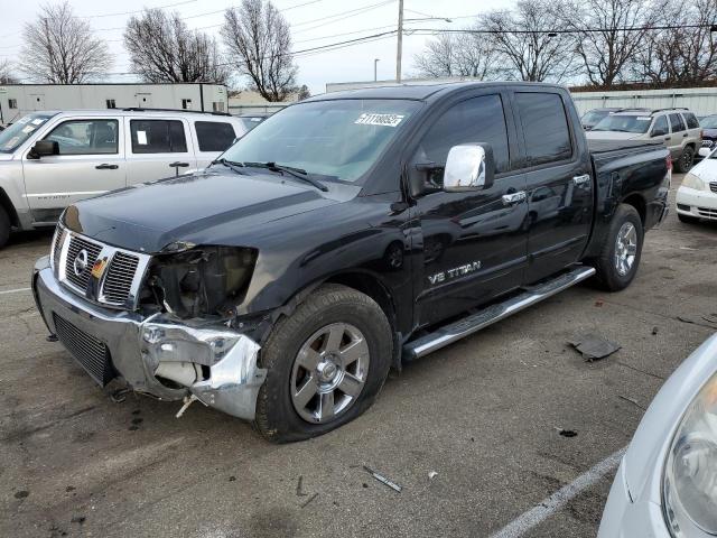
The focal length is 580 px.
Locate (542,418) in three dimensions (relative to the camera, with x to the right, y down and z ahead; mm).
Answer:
(1083, 879, 3381)

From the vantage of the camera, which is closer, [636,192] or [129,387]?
[129,387]

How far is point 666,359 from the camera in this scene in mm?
4203

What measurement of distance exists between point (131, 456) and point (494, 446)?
75.3 inches

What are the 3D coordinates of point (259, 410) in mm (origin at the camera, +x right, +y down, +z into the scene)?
(-482, 689, 2797)

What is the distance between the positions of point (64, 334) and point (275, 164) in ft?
5.38

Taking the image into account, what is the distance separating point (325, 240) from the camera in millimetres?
2922

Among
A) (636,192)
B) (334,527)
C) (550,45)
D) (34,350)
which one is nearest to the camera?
(334,527)

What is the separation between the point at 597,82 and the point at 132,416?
63893mm

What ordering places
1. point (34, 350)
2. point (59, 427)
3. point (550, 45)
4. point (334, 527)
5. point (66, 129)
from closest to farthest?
1. point (334, 527)
2. point (59, 427)
3. point (34, 350)
4. point (66, 129)
5. point (550, 45)

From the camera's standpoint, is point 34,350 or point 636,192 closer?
point 34,350

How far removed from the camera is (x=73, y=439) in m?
3.12

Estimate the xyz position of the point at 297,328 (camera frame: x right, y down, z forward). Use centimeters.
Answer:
(-30, 29, 282)

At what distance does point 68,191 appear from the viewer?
7.73 metres

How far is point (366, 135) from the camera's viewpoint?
11.9 ft

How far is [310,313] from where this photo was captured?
9.42ft

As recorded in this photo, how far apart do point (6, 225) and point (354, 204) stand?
21.2 feet

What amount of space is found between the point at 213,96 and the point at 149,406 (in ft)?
114

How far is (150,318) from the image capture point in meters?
2.68

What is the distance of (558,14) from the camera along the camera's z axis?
186ft

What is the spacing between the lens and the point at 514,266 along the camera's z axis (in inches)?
166

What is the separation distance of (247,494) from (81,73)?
242 ft

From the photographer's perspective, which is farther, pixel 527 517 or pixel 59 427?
pixel 59 427
